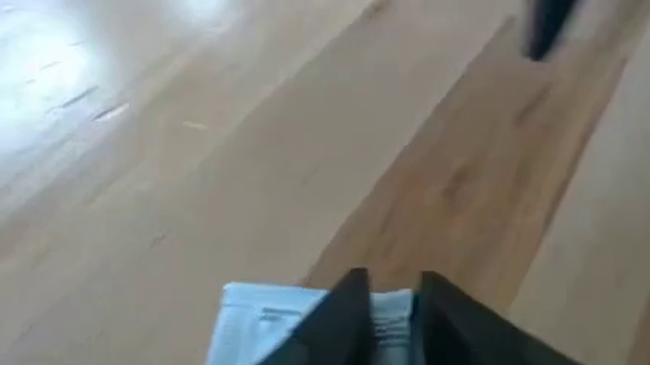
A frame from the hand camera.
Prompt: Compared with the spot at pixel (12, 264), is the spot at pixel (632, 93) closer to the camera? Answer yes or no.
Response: no

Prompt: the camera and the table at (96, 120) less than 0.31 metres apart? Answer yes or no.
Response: yes

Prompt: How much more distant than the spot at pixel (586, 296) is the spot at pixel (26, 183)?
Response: about 0.020 metres

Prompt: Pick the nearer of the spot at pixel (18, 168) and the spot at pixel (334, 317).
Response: the spot at pixel (334, 317)

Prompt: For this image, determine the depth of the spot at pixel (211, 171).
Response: about 0.141 metres

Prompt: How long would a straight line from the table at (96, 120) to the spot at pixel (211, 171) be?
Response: about 0.041 metres

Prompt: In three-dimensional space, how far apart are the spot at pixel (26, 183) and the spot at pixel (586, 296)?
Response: about 0.154 metres

